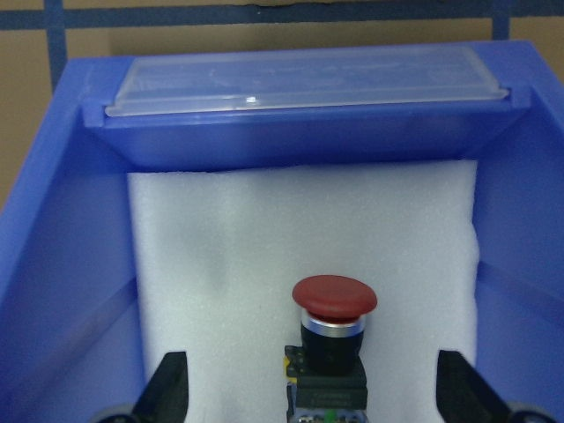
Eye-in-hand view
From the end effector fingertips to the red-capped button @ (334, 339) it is 21 mm.
